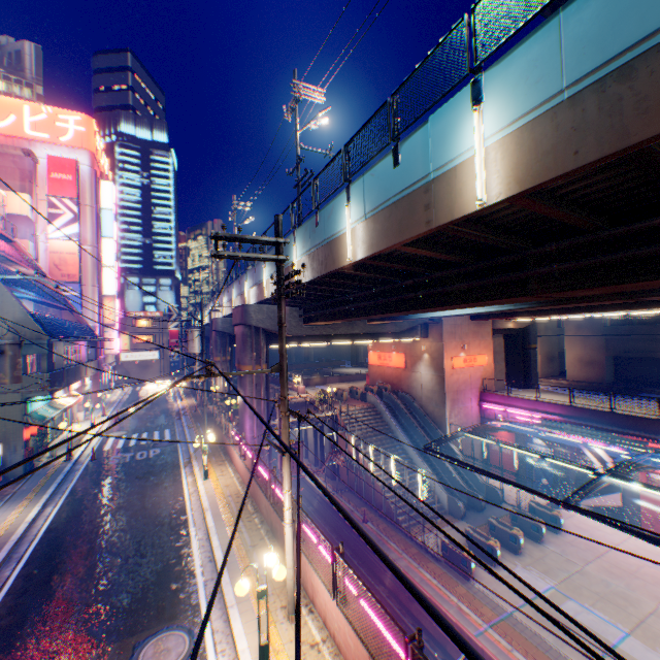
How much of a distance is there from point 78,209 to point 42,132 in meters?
8.80

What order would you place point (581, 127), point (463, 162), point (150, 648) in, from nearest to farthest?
point (581, 127) → point (463, 162) → point (150, 648)

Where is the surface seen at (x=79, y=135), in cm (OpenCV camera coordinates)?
(-2794, -2172, 3688)

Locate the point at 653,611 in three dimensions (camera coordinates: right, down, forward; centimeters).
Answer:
(1460, 1269, 1490)

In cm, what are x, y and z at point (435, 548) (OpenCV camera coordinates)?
(634, 1307, 1978)

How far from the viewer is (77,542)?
11.9 metres

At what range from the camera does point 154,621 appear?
333 inches

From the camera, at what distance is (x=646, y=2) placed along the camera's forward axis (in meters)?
4.19

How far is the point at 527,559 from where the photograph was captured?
18.5m

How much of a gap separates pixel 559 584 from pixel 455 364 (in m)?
16.4

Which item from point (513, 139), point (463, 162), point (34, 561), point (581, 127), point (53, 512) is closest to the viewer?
point (581, 127)

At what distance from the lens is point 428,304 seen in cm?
1261

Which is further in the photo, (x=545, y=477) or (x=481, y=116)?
(x=545, y=477)

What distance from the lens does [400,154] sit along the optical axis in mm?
8516

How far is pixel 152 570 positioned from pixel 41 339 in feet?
48.7

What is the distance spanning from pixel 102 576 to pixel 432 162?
589 inches

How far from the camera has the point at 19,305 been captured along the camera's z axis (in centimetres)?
1791

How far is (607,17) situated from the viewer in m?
4.55

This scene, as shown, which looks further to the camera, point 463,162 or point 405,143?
point 405,143

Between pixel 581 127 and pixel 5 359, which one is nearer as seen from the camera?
pixel 581 127

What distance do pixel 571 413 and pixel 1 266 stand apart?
3917cm

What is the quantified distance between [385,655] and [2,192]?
42.9 metres

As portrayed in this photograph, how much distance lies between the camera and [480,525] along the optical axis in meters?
21.9
